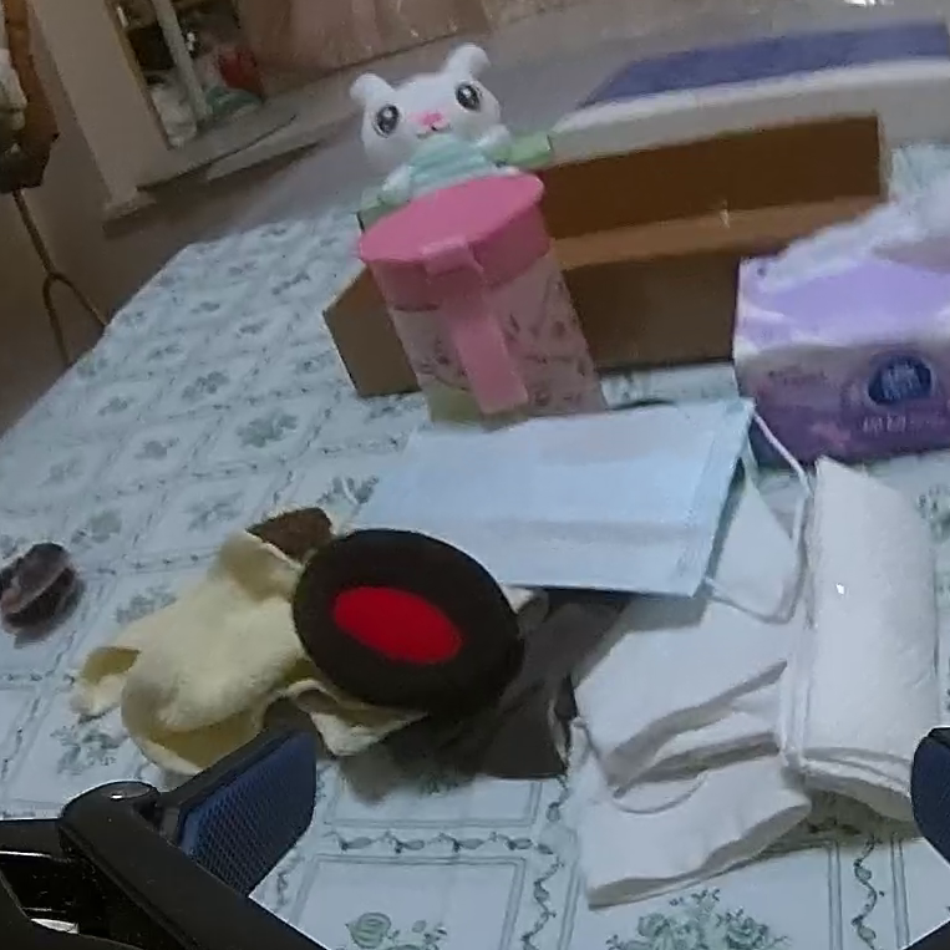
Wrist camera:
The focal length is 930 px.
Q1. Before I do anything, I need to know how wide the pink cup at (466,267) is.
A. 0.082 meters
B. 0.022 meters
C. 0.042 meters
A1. A.

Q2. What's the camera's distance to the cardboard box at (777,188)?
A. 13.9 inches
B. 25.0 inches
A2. B.

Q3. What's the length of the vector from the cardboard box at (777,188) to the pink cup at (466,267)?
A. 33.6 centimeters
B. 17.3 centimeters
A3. A.

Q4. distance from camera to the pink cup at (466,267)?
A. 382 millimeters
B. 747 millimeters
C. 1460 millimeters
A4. A.

